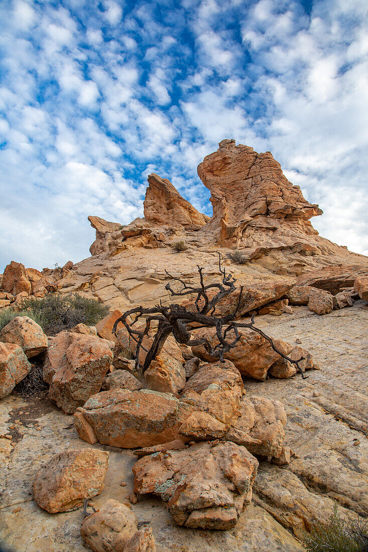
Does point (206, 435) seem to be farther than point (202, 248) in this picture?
No

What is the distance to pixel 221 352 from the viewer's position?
307 centimetres

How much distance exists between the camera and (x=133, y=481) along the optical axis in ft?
7.15

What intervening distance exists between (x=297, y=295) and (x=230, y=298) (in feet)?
9.81

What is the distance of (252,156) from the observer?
23656mm

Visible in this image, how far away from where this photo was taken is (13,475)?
2.18 m

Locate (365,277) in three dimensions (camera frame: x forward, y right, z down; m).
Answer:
(8.62, 6.47, 0.04)

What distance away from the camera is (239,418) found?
111 inches

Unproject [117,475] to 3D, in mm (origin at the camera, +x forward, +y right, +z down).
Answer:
(2303, -636, 1904)

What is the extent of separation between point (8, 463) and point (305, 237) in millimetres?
18964

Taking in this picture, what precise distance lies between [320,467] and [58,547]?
2.28 meters

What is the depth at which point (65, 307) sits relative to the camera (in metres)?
9.28

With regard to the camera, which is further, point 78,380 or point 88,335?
point 88,335

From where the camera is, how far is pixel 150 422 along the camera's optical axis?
2637 millimetres

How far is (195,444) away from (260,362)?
221cm

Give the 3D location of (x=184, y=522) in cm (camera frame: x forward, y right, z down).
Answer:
(172, 0, 176)

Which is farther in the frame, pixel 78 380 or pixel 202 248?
pixel 202 248

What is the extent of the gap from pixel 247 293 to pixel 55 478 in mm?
8138

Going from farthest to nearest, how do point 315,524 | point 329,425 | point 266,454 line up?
1. point 329,425
2. point 266,454
3. point 315,524

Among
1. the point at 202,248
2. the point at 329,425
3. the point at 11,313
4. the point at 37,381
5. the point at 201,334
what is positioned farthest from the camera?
the point at 202,248

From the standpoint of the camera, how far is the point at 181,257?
17125 mm

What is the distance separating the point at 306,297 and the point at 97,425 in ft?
30.1

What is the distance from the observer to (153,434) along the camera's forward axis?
2672 mm
